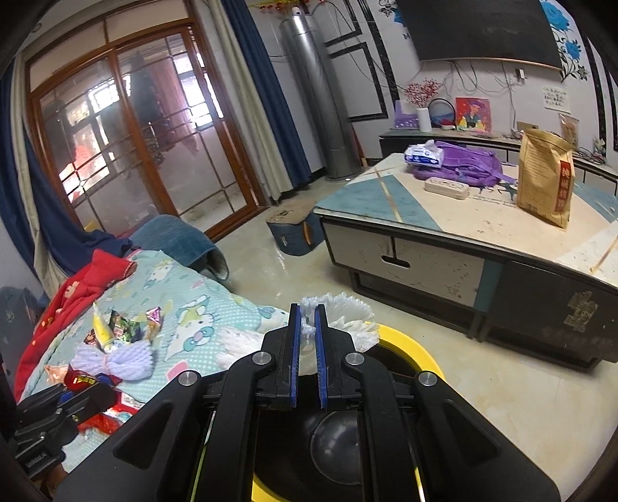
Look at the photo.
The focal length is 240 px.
Give me the depth of point (316, 137).
Answer:
2294 mm
Point (481, 235) is how far from the camera?
Answer:
470 mm
Is point (322, 212) nearer to the camera than point (163, 227), or the other way round?
Answer:
Point (322, 212)
